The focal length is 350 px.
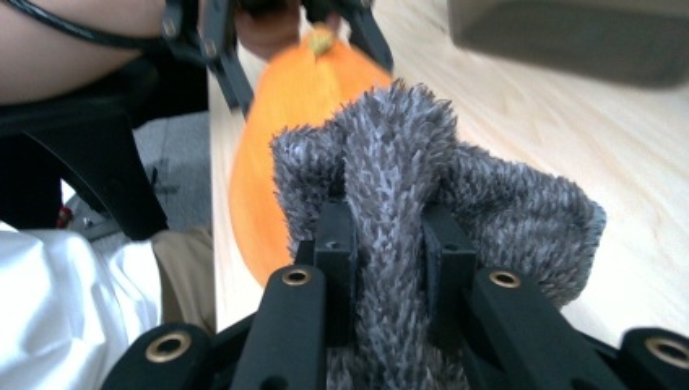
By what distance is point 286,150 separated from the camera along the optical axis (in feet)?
0.281

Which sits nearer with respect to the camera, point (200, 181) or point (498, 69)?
point (498, 69)

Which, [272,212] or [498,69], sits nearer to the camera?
[272,212]

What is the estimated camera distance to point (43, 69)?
0.307 meters

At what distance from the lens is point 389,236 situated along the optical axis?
0.250 feet

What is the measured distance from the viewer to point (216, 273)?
0.224 m

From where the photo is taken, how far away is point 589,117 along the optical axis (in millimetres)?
252

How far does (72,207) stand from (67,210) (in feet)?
0.069

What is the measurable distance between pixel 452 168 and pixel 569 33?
326 mm

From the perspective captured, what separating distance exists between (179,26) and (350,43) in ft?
0.296

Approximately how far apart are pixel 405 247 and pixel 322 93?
6.7cm

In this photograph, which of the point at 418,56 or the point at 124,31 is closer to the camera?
the point at 124,31

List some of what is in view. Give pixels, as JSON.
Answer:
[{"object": "orange plush", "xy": [285, 129]}]

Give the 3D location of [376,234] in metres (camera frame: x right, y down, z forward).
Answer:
(0.007, 0.009, 0.077)

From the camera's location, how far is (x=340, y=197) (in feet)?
0.300

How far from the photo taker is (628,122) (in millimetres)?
242

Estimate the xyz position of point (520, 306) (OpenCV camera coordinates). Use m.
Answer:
(0.030, 0.019, 0.060)

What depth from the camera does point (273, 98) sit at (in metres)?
0.138
